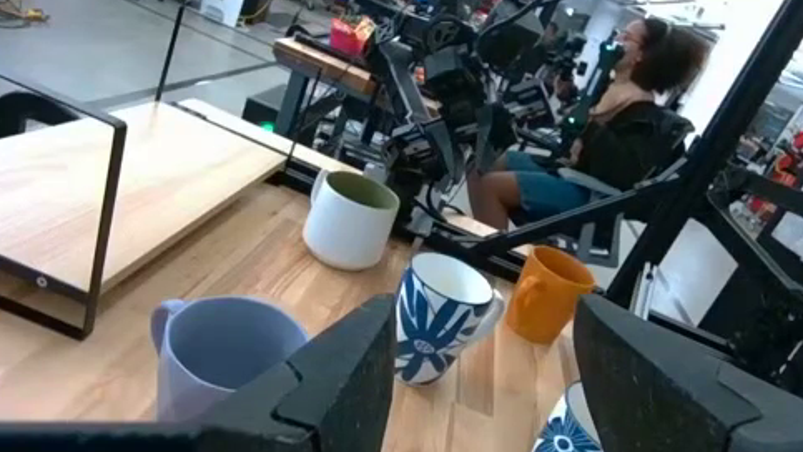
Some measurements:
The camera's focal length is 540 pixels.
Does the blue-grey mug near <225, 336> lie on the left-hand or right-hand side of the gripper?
Going by the photo, left.
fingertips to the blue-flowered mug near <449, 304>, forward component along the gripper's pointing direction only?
Looks like 30 cm.
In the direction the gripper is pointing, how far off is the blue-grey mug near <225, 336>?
22 cm or so.
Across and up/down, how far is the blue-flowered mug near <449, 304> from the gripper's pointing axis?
It's 1 cm left and 16 cm down.
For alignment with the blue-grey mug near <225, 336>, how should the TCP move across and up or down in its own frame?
Move the gripper 16 cm left and 14 cm down.
